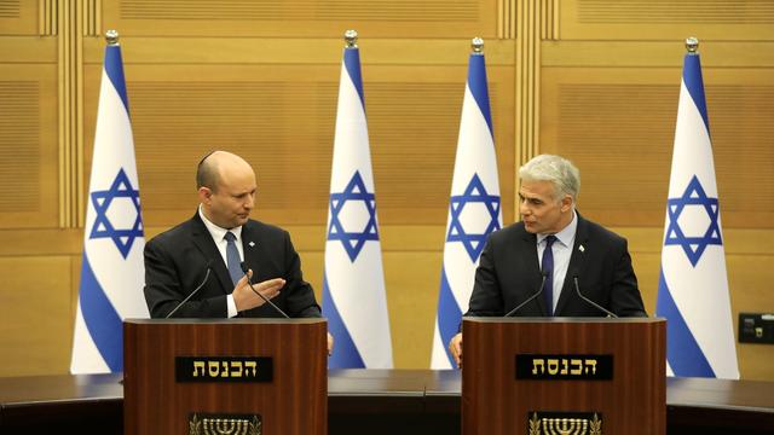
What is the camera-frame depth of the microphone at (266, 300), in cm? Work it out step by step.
Edge pixels: (240, 262), (286, 318)
Real size parallel to the image plane ≈ 19.9 cm
Apparent size = √((286 - 240)² + (318 - 262)²) = 72 px
Focal length ≈ 2200 px
Distance = focal length × real size / apparent size = 2200 × 19.9 / 72 = 608.1 cm
